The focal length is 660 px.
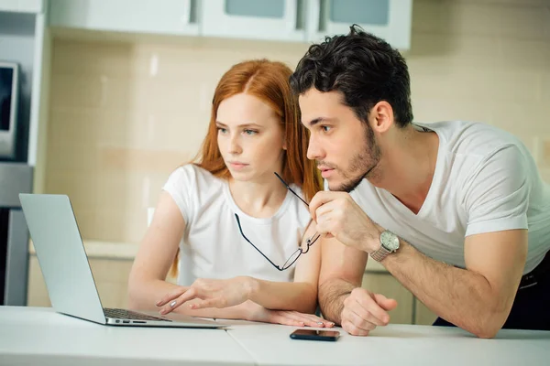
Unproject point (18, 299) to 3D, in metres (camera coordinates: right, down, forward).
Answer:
(-0.93, 0.42, 2.37)

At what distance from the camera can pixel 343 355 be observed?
0.90 meters

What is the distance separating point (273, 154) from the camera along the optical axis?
178cm

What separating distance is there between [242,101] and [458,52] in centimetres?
167

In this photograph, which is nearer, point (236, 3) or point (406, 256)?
point (406, 256)

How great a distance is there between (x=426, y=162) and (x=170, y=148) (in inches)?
64.2

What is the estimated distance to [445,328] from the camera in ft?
4.46

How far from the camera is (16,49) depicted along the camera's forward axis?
2750 mm

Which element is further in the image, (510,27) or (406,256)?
(510,27)

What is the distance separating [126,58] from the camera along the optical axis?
295cm

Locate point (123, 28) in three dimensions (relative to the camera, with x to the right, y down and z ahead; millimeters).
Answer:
(-604, -615, 2613)

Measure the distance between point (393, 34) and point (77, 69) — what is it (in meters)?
1.40

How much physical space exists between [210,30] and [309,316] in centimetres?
159

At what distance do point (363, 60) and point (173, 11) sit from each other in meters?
1.28

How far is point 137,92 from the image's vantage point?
2.96 meters

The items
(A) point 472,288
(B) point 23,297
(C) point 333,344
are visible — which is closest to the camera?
(C) point 333,344

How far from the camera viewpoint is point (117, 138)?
295 cm

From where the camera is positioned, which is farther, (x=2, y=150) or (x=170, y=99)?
(x=170, y=99)

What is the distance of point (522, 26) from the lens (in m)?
3.11

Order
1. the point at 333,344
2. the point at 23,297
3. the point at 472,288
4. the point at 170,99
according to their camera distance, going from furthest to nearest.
the point at 170,99 → the point at 23,297 → the point at 472,288 → the point at 333,344

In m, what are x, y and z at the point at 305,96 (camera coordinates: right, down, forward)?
(0.07, -0.21, 1.55)

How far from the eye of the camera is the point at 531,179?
1.48m

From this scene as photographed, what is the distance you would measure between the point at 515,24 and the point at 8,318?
2732 millimetres
